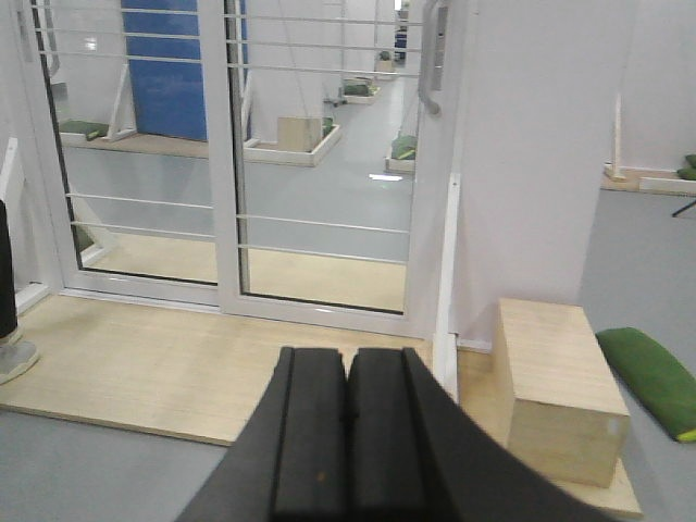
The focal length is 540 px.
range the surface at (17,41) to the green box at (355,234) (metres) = Not visible
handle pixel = (427,54)
